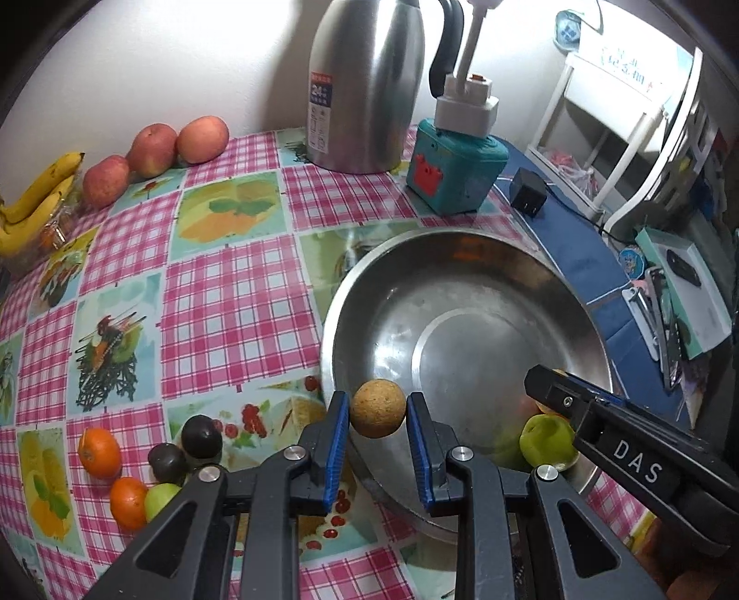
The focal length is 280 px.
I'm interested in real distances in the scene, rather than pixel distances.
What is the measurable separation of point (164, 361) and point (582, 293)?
399 mm

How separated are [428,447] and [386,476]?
6.8 cm

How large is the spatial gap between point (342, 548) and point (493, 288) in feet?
0.741

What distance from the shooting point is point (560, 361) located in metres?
0.204

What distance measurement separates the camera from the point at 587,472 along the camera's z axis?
13.4 centimetres

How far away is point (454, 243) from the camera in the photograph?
8.45 inches

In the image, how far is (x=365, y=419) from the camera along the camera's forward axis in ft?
0.347

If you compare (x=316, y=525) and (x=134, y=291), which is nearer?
(x=316, y=525)

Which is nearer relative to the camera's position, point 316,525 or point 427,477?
point 427,477

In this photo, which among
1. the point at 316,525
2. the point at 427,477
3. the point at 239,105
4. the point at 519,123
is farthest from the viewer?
the point at 519,123

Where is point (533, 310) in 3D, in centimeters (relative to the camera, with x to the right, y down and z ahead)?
(14.1, -1.3, 22.3)

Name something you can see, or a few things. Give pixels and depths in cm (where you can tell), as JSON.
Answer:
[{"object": "white lamp", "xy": [466, 115], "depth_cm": 17.8}, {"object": "steel thermos jug", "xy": [365, 88], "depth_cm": 20.4}, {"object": "steel bowl", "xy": [462, 259], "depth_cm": 22.2}, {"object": "green fruit", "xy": [160, 501]}, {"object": "round tan fruit", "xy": [378, 407], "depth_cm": 10.5}]

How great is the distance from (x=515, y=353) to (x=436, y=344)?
0.225 ft

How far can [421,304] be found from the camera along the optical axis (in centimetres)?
21.1

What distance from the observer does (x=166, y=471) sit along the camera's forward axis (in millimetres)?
113

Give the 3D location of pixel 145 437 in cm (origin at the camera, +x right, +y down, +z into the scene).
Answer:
(-15.3, 7.5, 13.3)

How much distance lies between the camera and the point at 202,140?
0.804ft

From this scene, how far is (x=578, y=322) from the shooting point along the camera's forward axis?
20.2 cm
